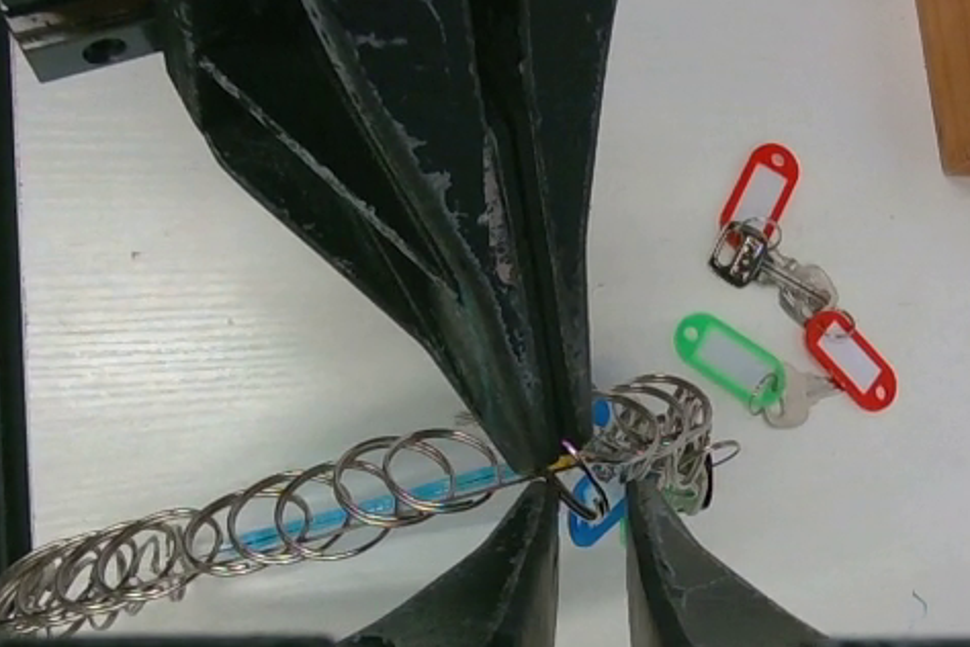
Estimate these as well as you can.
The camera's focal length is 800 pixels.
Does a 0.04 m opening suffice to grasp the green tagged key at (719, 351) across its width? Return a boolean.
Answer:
true
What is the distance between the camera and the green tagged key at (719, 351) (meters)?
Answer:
0.31 m
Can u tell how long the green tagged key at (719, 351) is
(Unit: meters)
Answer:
0.05 m
